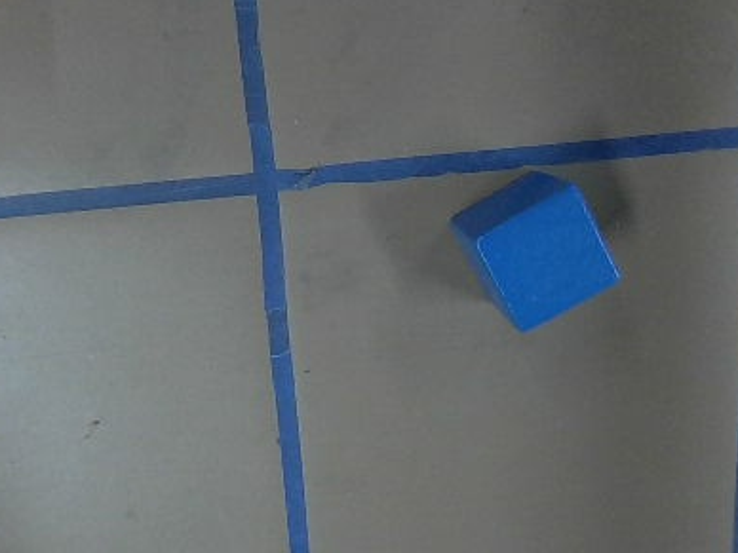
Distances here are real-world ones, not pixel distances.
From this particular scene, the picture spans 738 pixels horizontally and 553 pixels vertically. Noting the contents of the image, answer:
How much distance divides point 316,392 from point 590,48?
0.205m

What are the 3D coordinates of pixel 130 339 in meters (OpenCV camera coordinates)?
(-0.113, 0.030, 0.414)

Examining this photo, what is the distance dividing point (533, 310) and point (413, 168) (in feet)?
0.286

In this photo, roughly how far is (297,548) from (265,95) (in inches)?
8.98

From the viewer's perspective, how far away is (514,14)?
40.3 cm

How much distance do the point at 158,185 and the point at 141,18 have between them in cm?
7.3

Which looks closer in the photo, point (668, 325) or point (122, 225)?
point (122, 225)

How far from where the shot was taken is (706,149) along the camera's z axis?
43.0 cm

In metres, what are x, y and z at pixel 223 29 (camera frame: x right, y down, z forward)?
(-0.064, -0.109, 0.388)

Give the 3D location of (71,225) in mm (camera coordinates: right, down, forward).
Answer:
(-136, -24, 398)

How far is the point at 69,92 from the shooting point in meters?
0.385

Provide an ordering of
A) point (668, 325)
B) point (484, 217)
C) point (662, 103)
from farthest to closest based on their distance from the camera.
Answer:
point (668, 325) > point (662, 103) > point (484, 217)

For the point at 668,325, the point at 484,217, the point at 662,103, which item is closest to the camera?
the point at 484,217

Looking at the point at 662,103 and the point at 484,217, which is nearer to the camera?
the point at 484,217

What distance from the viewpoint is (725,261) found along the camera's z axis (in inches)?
17.49

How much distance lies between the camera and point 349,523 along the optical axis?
452mm

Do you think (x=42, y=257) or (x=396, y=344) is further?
(x=396, y=344)

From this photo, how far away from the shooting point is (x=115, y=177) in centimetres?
39.6

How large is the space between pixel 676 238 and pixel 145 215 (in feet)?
0.831

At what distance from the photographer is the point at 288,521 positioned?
1.467 feet

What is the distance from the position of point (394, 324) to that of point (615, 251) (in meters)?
0.112

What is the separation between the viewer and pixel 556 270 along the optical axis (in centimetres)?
38.0

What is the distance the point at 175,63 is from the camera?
15.29 inches
